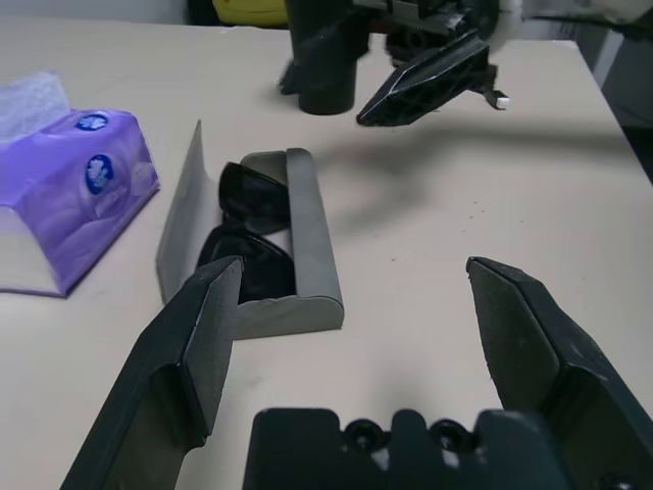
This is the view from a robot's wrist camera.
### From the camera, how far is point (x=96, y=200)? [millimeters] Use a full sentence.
In camera coordinates, point (x=96, y=200) has a depth of 250 millimeters.

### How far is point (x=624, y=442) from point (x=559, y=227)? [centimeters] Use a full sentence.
The distance from point (x=624, y=442) to point (x=559, y=227) is 24.0 centimeters.

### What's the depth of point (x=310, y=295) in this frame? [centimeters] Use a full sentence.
The range from the camera to point (x=310, y=295) is 19.3 centimeters.

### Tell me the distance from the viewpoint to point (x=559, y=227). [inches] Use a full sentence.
From where the picture was taken, point (x=559, y=227) is about 10.7 inches away.

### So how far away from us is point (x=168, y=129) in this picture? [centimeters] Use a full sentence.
The z-distance from the camera to point (x=168, y=129) is 42.9 centimeters.

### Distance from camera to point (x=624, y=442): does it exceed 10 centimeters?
No.

